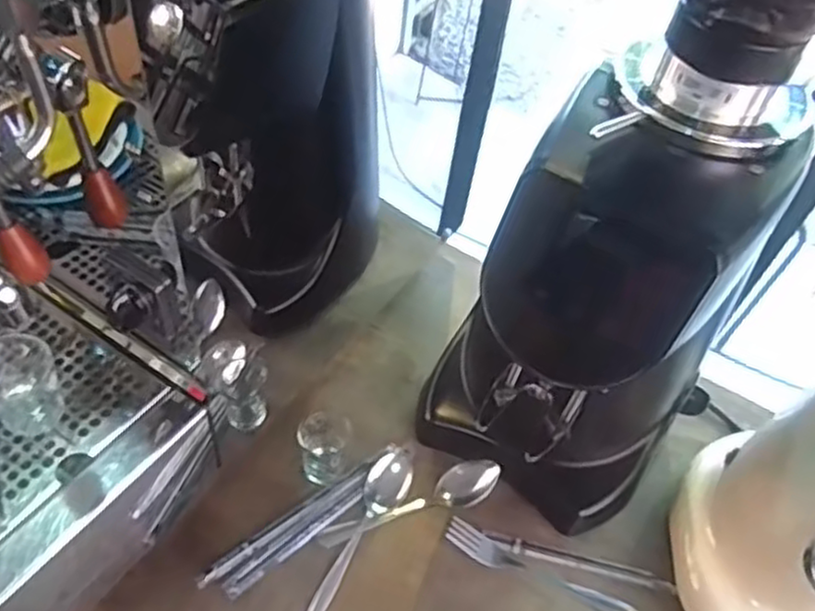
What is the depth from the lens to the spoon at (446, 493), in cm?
63.3
